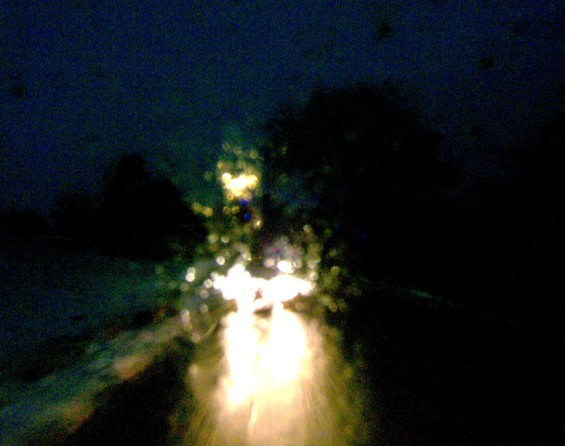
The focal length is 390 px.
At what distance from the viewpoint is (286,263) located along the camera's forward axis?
11767mm

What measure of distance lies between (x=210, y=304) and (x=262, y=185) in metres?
24.5

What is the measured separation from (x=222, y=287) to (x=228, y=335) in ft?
36.6

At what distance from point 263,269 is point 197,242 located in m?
67.1

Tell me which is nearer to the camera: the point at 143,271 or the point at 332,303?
the point at 332,303

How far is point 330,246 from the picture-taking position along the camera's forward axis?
162ft

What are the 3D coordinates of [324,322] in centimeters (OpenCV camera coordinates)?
(98, 231, 897)

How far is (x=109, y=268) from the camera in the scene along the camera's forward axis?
3271cm

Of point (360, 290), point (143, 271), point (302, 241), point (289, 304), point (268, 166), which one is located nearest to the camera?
point (289, 304)

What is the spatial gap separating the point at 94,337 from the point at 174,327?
1688mm

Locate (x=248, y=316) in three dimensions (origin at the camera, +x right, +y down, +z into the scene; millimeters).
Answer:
(-887, 2442, 9996)

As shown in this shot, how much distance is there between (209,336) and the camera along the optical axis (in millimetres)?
7703

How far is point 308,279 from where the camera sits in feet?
76.8

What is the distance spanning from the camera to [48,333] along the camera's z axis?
8.88 m

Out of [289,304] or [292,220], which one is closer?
[289,304]

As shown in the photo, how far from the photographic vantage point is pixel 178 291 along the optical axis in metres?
19.3

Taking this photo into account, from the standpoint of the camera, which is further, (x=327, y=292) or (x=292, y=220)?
(x=292, y=220)

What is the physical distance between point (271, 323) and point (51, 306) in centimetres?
770

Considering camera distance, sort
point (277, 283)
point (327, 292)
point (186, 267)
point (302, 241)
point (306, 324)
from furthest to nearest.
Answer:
point (302, 241) > point (186, 267) > point (327, 292) > point (277, 283) > point (306, 324)

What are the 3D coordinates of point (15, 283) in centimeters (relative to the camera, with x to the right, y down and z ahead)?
(-1258, 285, 1792)

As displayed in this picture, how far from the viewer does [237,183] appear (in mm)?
26056

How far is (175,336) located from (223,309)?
3888 millimetres

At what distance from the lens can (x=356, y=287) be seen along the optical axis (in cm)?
1914
